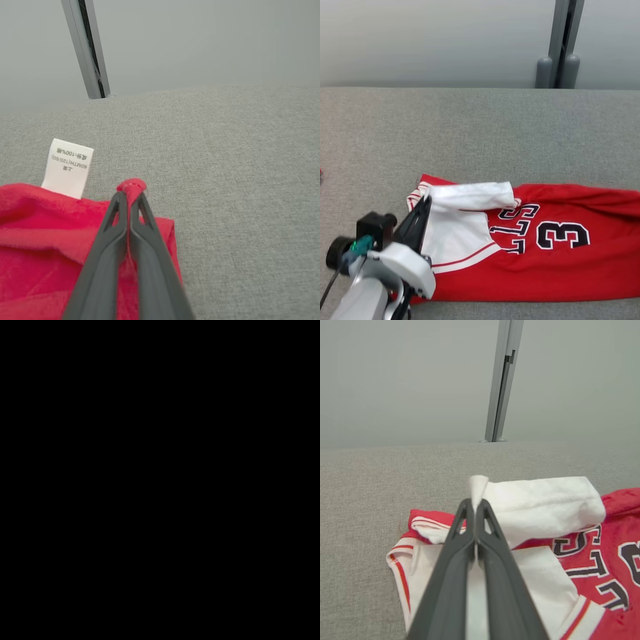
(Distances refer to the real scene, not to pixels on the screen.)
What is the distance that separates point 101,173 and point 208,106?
0.172 metres

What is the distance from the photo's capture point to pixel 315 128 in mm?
253

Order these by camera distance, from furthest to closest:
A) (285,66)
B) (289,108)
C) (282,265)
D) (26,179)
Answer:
(285,66)
(289,108)
(26,179)
(282,265)

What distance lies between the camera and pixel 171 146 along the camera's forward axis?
0.229 meters

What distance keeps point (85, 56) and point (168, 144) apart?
1.516ft

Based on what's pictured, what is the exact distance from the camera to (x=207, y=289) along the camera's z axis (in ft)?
0.418

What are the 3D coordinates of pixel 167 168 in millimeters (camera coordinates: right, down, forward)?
(7, 8, 204)

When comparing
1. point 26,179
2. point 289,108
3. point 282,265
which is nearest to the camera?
point 282,265

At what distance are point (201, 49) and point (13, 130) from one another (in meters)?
0.496

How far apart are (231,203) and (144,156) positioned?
0.089m

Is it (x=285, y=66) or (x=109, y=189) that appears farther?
(x=285, y=66)

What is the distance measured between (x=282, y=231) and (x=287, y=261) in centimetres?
2.1

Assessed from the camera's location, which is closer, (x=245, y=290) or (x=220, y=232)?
(x=245, y=290)

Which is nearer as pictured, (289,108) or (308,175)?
(308,175)

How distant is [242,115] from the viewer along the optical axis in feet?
0.906

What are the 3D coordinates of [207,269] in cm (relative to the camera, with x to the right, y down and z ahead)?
(2.9, 6.8, 13.6)

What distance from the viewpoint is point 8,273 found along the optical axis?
11.8 cm

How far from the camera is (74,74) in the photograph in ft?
1.902

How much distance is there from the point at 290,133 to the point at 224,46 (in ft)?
1.413

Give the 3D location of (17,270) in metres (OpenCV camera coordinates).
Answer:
(-0.088, 0.069, 0.119)

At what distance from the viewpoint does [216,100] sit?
315mm

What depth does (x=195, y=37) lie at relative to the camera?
1.877 ft

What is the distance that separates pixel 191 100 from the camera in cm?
32.1
